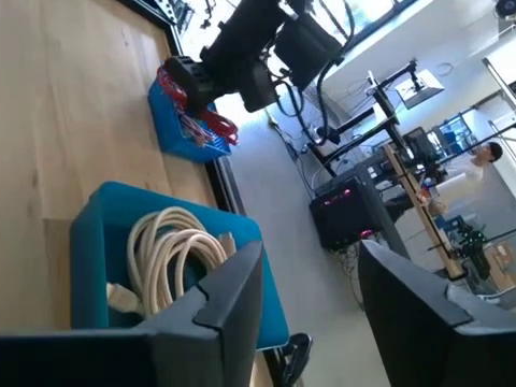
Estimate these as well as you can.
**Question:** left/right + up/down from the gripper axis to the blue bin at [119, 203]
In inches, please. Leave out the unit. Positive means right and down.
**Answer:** [-7.3, 3.3]

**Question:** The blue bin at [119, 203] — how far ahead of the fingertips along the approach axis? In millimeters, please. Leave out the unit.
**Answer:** 251

